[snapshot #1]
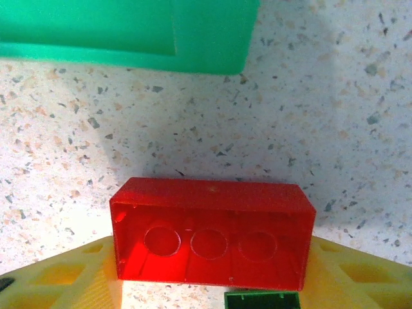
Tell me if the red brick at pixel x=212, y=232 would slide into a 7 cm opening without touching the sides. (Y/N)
Y

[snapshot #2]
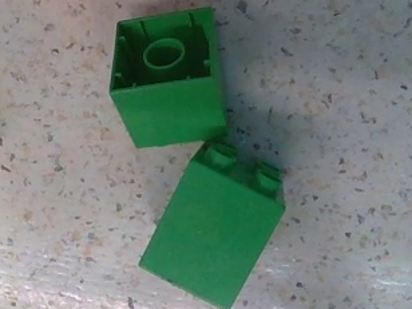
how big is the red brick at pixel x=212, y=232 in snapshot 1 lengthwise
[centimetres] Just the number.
6.2

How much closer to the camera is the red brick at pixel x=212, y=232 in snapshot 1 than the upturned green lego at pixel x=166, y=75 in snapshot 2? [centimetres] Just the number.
7.7

